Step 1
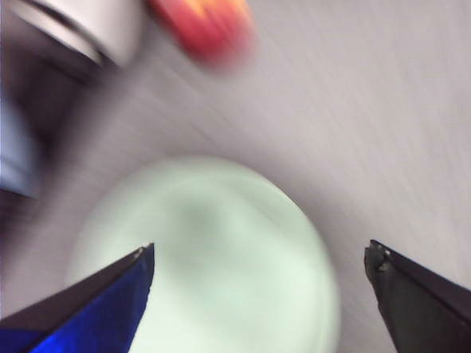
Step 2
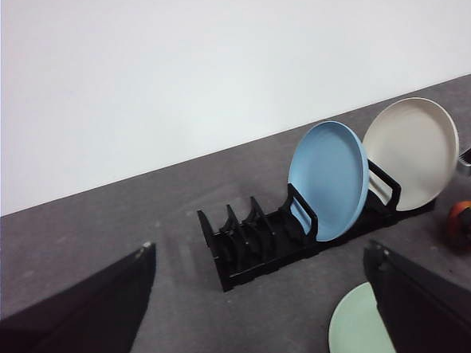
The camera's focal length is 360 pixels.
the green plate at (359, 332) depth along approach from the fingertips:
0.275m
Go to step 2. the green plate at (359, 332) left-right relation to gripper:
right
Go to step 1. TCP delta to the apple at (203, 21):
left 0.049m; up 0.091m; forward 0.220m
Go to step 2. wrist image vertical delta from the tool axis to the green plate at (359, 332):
down 0.294m
